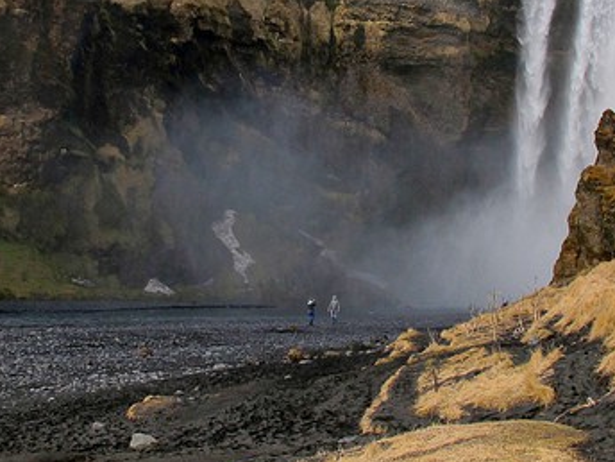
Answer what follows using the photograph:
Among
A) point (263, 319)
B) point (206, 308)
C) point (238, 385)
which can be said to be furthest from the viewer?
point (206, 308)

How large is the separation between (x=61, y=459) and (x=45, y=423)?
12.7ft

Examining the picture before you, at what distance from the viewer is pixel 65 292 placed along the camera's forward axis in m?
72.0

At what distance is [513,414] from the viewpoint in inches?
546

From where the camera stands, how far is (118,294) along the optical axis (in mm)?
76011

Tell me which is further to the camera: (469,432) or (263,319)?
(263,319)

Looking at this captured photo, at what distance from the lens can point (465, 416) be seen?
48.5ft

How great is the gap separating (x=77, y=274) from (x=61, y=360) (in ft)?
155

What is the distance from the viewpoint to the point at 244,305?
252 feet

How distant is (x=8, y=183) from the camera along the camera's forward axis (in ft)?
251

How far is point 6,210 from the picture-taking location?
249ft

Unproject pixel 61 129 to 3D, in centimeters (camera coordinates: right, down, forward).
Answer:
(-2426, -994, 7926)

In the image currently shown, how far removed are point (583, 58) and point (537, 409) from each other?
6527 cm

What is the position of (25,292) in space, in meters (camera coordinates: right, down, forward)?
(-24.37, 5.35, 69.26)

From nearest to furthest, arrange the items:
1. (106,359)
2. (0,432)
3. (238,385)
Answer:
(0,432), (238,385), (106,359)

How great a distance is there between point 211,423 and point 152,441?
2125 mm

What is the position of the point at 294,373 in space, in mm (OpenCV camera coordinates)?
(-467, 4834, 27445)

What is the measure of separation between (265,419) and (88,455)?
453 centimetres

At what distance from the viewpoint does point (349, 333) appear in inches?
1829

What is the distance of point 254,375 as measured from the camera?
2728 centimetres

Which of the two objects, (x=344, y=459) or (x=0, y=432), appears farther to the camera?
(x=0, y=432)

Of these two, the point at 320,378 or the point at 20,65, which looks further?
the point at 20,65

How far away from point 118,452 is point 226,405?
4955 millimetres
